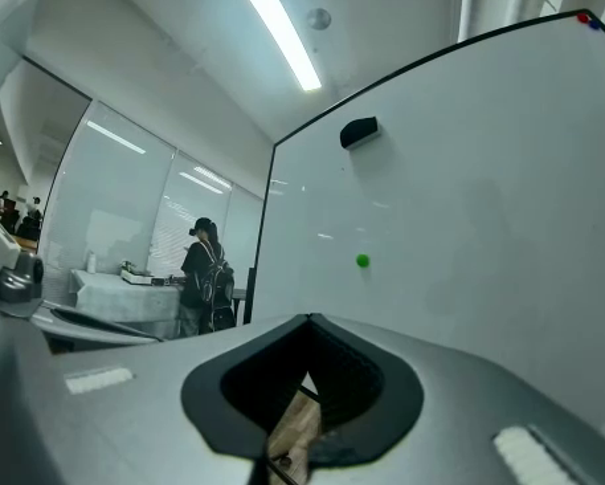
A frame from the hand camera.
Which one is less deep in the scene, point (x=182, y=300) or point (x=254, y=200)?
point (x=182, y=300)
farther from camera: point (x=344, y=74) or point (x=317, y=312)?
point (x=344, y=74)
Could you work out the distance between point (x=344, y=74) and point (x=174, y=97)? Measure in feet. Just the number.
6.6
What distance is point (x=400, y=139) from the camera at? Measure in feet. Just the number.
1.3
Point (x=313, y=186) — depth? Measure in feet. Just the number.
2.0
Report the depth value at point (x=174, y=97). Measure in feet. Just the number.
5.8
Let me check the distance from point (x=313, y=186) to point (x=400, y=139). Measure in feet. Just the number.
1.0
